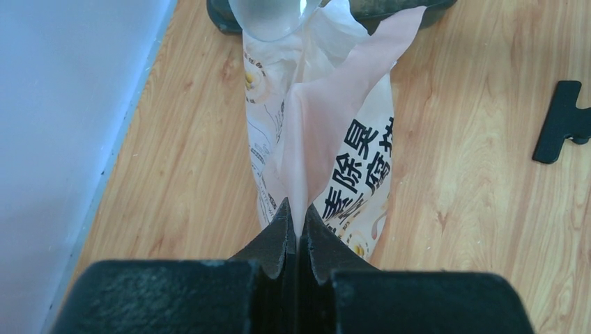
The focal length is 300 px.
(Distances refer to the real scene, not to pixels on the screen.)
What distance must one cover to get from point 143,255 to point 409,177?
1.290 feet

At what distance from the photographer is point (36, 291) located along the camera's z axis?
1.522 feet

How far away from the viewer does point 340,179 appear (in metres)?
0.180

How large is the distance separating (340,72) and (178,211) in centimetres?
39.6

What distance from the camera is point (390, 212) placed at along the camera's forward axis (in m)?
0.369

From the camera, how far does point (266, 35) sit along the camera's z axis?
172 mm

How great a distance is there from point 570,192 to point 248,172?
0.384 metres

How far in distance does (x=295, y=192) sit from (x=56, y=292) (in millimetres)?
573

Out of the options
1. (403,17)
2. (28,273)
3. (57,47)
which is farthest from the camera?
(28,273)

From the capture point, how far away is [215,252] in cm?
41.7

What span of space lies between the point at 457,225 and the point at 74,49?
0.571m

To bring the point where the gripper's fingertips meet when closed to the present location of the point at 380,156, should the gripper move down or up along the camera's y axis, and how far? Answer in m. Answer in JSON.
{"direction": "up", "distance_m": 0.026}

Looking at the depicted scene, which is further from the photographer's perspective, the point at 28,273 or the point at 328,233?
the point at 28,273

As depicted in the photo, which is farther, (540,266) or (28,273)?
(28,273)

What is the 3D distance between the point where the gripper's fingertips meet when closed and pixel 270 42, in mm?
95

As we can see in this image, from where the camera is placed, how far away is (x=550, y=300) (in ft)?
1.014

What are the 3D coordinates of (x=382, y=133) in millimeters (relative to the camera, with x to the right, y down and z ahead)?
(55, -25, 202)

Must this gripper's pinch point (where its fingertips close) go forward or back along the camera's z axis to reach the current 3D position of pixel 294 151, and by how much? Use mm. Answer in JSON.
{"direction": "back", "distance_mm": 39}

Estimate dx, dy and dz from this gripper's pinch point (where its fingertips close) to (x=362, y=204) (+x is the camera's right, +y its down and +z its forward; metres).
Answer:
(0.043, 0.006, 0.053)

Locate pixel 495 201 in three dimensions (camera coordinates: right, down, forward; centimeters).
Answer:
(22.2, 3.6, 34.2)

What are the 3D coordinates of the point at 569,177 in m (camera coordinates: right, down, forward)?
(0.296, 0.009, 0.328)

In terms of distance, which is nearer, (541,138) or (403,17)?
(403,17)

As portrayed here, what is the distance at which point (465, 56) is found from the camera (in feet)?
1.267

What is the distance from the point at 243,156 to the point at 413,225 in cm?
24.7

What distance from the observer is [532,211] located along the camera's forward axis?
0.330 metres

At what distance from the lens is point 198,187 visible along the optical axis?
446 mm

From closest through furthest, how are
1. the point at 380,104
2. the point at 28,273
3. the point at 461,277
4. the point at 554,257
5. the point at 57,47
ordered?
the point at 461,277, the point at 380,104, the point at 554,257, the point at 57,47, the point at 28,273
